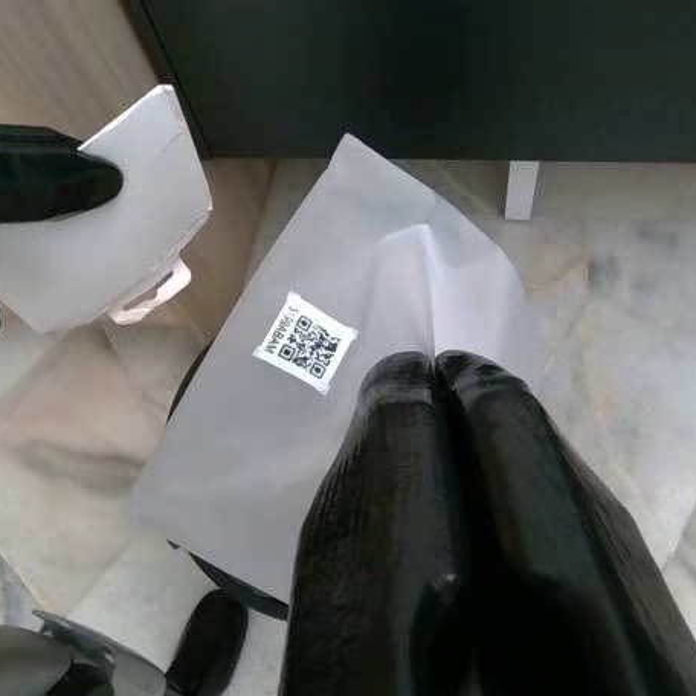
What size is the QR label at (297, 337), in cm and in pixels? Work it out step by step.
Actual size ≈ 1.6 cm
Opposite edges: (273, 324), (340, 360)
Apparent size = √((340 − 273)² + (360 − 324)²) = 76 px
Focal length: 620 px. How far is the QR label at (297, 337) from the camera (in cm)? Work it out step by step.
Distance from the camera = focal length × actual size ÷ apparent size = 620 × 1.6 ÷ 76 = 13.1 cm
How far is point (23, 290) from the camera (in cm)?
24.3
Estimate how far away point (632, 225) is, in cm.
87.6
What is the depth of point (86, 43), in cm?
54.3
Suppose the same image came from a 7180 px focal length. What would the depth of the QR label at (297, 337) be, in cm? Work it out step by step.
Distance from the camera = focal length × actual size ÷ apparent size = 7180 × 1.6 ÷ 76 = 151.2 cm
